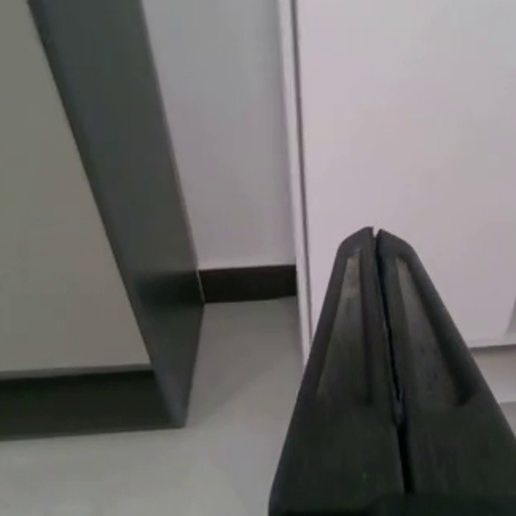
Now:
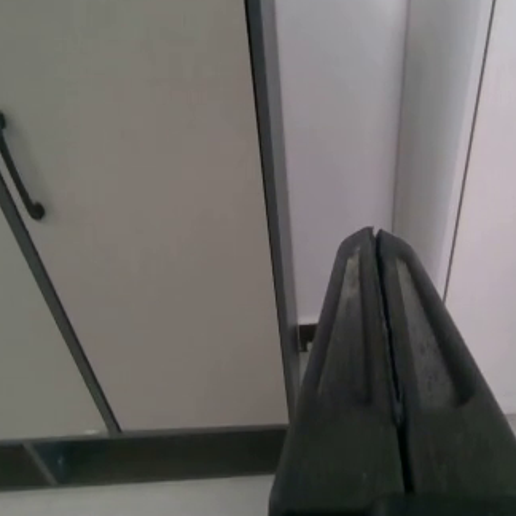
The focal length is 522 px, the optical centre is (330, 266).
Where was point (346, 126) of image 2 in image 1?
[215, 19]
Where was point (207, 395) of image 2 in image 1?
[39, 325]
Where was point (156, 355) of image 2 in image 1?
out of view
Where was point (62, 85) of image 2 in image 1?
out of view
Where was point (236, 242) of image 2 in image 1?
[18, 106]
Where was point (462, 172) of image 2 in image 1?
[287, 3]
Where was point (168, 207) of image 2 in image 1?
out of view
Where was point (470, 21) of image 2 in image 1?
out of view
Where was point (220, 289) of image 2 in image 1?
[15, 174]
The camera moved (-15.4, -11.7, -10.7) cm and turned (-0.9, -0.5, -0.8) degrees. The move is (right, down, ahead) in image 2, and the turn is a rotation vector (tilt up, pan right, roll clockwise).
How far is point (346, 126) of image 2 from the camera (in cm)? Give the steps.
In image 1: (215, 19)
Lens distortion: small
With the camera's turn undone = (215, 19) rotated by (0.9, 0.5, 0.8) degrees = (222, 8)
Parallax in x = 222 - 346 = -124 px
Pixels from centre = 222 - 330 = -108 px
Depth = (focal length × move right - pixels from centre × move ahead) / parallax = (522 × (-15.4) - (-108) × (-10.7)) / (-124) = (-8038.8 - 1155.6) / (-124) = -9194.4 / (-124) = 74.1 cm
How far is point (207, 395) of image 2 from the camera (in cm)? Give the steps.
In image 1: (39, 325)
Lens distortion: small
With the camera's turn undone = (39, 325) rotated by (0.9, 0.5, 0.8) degrees = (45, 312)
Parallax in x = 45 - 207 = -162 px
Pixels from centre = 45 - 330 = -285 px
Depth = (focal length × move right - pixels from centre × move ahead) / parallax = (522 × (-15.4) - (-285) × (-10.7)) / (-162) = (-8038.8 - 3049.5) / (-162) = -11088.3 / (-162) = 68.4 cm
